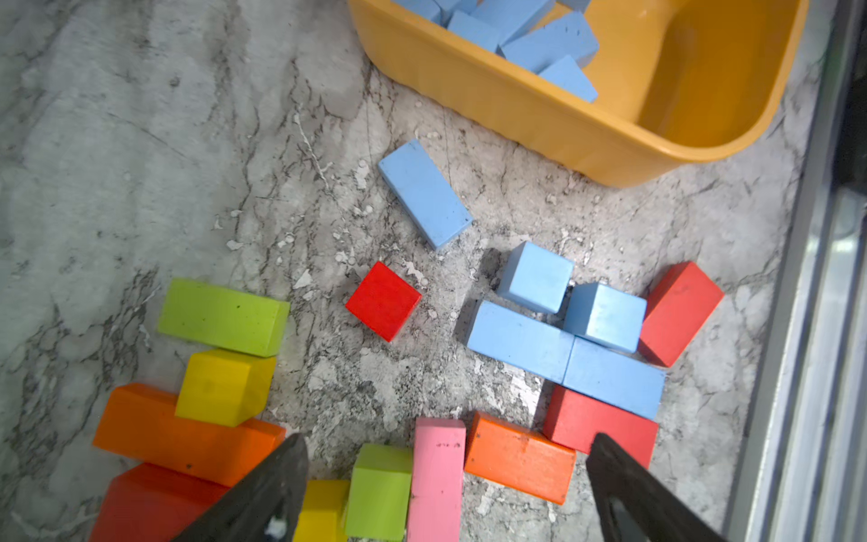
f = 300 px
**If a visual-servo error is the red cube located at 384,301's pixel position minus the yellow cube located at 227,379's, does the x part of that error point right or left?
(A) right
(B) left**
(A) right

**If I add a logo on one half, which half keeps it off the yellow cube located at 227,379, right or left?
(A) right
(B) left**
(A) right

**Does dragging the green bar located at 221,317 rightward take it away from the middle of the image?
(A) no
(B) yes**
(A) no

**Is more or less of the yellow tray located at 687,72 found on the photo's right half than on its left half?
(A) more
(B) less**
(A) more

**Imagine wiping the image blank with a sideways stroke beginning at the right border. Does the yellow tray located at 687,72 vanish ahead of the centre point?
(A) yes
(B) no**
(A) yes

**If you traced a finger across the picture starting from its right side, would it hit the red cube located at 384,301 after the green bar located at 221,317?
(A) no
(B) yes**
(A) no

